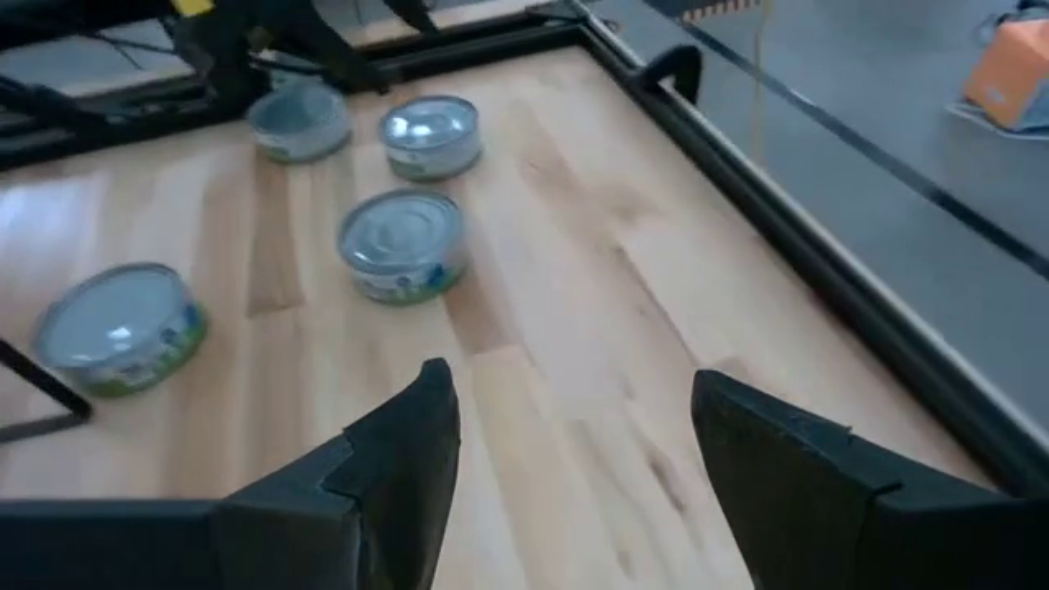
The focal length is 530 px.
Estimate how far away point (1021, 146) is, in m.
1.765
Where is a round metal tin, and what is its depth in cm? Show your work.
Position in the image: (402, 248)
Edge pixels: (353, 272), (461, 217)
Size in the image = √((461 - 353)² + (272 - 217)²) = 121 px
Physical size ≈ 8.0 cm
Distance from the camera = focal length · physical size / size in the image = 530 · 8.0 / 121 = 35.0 cm
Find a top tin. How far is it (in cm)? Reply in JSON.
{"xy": [115, 310], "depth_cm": 33.0}
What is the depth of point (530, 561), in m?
0.247
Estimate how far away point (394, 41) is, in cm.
59.8
